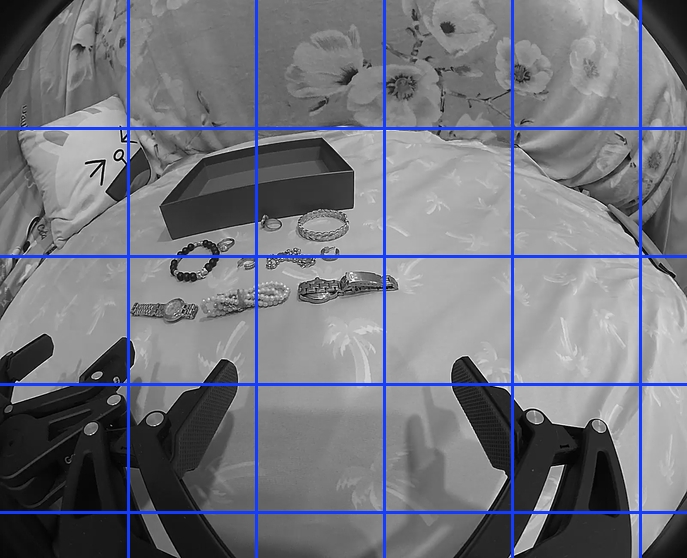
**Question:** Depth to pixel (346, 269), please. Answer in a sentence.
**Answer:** From the lens, pixel (346, 269) is about 9.1 inches away.

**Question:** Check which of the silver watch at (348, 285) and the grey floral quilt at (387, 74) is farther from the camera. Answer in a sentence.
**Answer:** Between the silver watch at (348, 285) and the grey floral quilt at (387, 74), the greater distance from the camera belongs to the grey floral quilt.

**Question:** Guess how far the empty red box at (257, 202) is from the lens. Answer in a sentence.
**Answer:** The empty red box at (257, 202) has a depth from the camera of 11.2 inches.

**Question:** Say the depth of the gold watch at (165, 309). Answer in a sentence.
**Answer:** The depth of the gold watch at (165, 309) is 7.3 inches.

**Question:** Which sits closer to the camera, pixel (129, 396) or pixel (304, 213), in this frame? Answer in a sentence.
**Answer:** Measured from the camera, the closer of pixel (129, 396) and pixel (304, 213) is pixel (129, 396).

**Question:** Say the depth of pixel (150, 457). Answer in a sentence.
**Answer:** The camera sees pixel (150, 457) at a depth of 1.8 inches.

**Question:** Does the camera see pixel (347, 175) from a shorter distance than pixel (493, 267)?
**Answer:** No.

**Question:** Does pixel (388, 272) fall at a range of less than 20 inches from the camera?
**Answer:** Yes.

